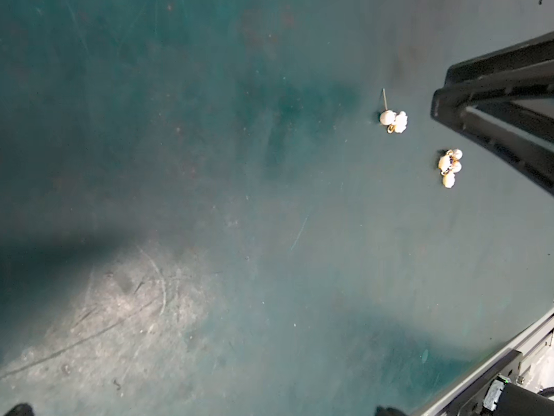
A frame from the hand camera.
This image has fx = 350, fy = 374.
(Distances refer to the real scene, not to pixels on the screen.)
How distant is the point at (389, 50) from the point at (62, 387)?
8.9 inches
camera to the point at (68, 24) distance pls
3.8 inches
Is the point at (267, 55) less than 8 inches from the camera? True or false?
true
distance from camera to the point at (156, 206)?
4.9 inches
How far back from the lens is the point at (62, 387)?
4.2 inches
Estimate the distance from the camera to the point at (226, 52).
5.5 inches
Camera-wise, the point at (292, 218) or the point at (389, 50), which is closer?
the point at (292, 218)
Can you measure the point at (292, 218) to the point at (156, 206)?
3.0 inches
